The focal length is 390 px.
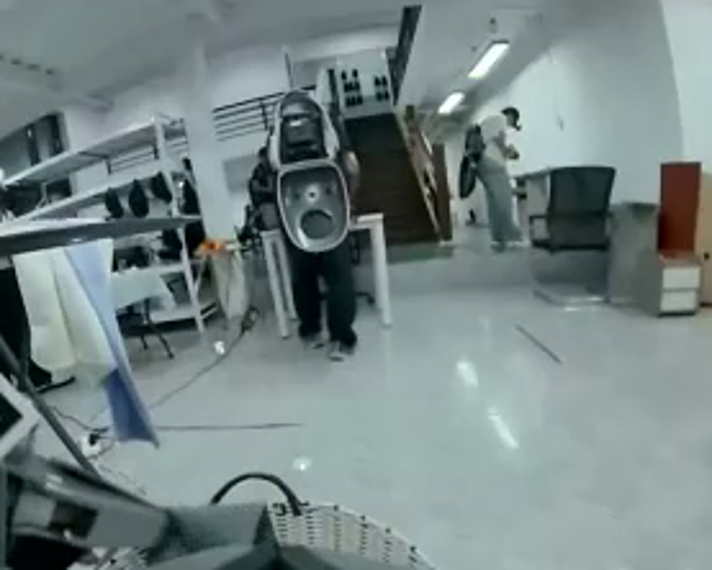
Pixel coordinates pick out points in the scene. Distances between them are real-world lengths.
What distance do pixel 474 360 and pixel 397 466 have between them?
37.93 inches

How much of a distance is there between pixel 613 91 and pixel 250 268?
149.75 inches

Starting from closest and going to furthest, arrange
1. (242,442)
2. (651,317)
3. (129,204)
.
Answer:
(242,442), (651,317), (129,204)

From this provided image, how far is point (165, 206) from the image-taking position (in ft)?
10.21

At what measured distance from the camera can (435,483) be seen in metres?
1.07

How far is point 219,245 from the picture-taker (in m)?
3.19

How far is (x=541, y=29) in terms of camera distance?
13.382 feet

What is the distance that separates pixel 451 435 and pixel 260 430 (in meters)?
0.75

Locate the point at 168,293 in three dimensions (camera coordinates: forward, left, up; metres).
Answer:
(2.481, 1.287, -0.033)

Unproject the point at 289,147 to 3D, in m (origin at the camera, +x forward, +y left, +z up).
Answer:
(1.973, 0.328, 0.717)

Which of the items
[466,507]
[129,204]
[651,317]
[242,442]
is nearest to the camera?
[466,507]

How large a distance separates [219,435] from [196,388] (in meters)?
0.60

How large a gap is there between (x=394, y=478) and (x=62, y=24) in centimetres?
412.7

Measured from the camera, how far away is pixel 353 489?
1.07 metres

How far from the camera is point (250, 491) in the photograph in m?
1.08

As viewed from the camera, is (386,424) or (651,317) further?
(651,317)

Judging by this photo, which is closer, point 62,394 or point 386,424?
point 386,424

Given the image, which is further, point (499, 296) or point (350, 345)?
point (499, 296)

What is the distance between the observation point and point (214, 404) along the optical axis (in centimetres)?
172.8

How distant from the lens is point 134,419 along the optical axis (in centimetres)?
50.9

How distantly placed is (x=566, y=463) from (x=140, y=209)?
3.40 metres

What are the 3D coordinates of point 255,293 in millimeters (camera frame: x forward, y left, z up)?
(3868, 1015, -77)

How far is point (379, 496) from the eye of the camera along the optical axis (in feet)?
3.37
